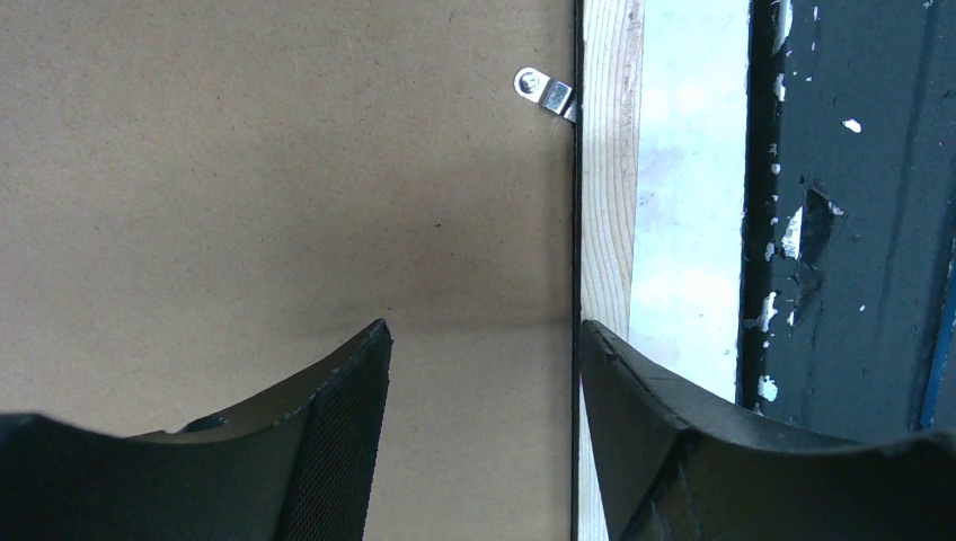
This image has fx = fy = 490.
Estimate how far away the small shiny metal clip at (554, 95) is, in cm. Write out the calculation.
Physical span ≈ 2.0 cm
Edge pixels: (515, 76), (577, 107)
Apparent span = sqrt((577 - 515)^2 + (107 - 76)^2) = 69 px
Distance from the camera = focal length * physical span / apparent span = 490 * 2.0 / 69 = 14.2 cm
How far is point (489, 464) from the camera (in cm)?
19.2
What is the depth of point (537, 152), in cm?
14.8
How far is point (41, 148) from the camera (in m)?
0.144
